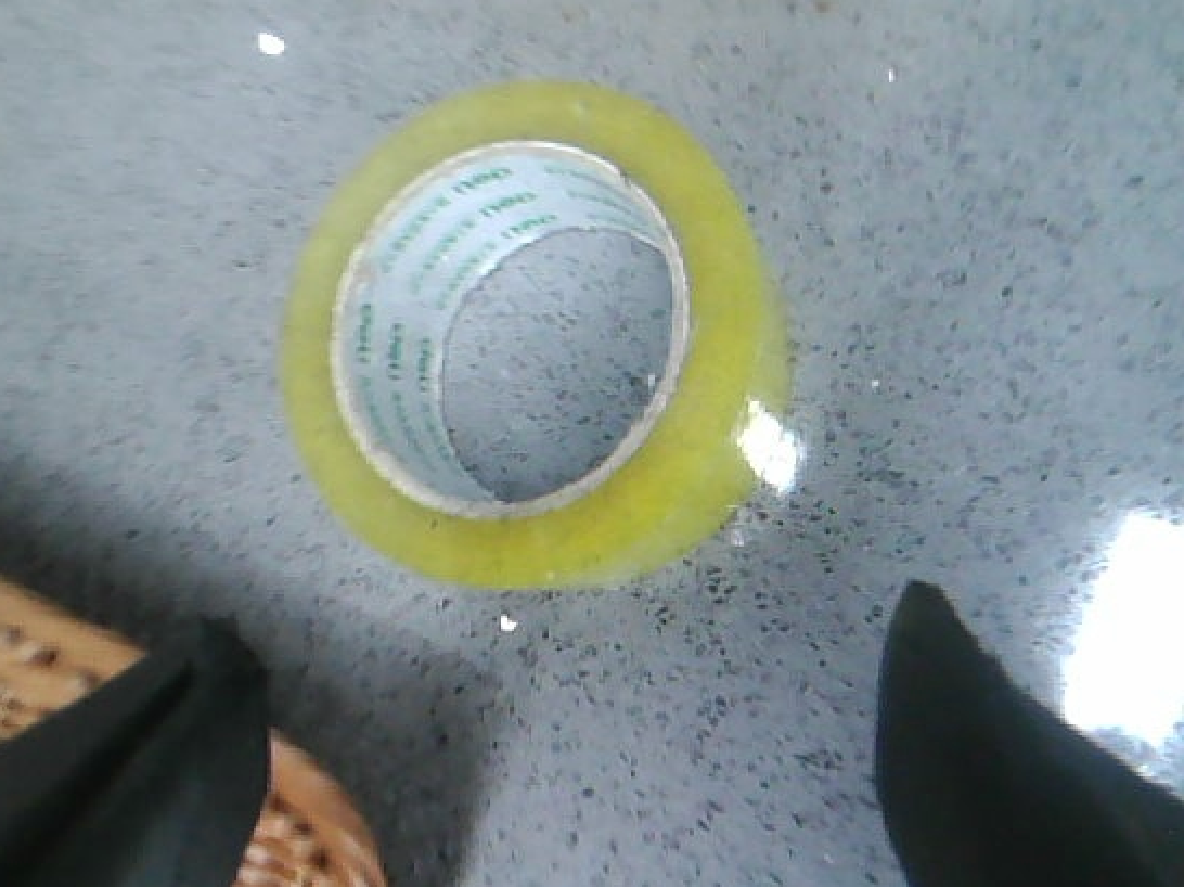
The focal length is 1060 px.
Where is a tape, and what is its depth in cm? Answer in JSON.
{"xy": [502, 168], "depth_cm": 23.9}
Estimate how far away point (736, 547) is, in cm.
25.2
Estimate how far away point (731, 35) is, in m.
0.271
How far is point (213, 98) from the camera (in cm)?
32.0
